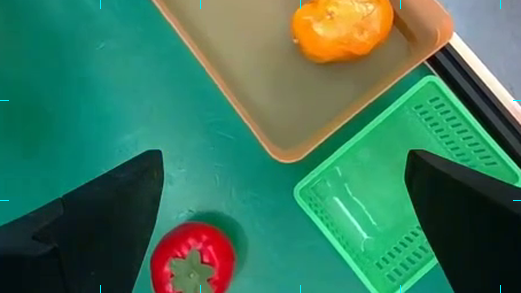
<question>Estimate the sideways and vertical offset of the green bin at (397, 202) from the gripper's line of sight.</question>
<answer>right: 4.6 inches / down: 5.8 inches</answer>
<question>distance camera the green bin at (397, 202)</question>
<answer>about 13.5 inches</answer>
